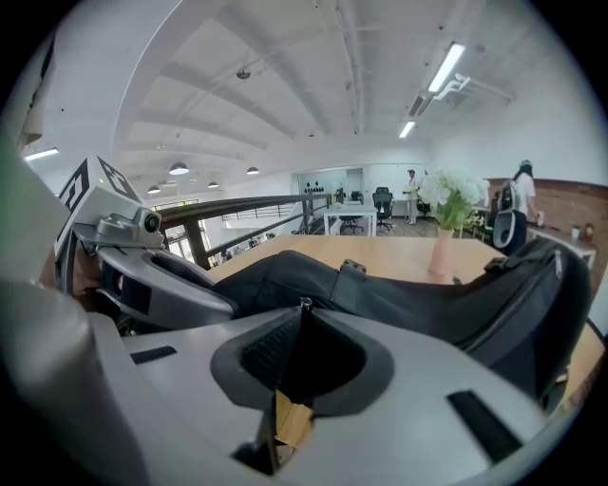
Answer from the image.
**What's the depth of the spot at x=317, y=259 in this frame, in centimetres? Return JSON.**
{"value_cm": 51.9}

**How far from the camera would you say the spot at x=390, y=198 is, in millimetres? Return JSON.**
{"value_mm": 3250}

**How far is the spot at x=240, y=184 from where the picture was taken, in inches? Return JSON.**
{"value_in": 226.3}

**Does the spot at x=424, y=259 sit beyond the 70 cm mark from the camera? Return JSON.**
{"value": false}

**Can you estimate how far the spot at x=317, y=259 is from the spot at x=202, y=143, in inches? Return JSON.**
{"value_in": 224.8}

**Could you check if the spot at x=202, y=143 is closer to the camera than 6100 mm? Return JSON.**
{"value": true}

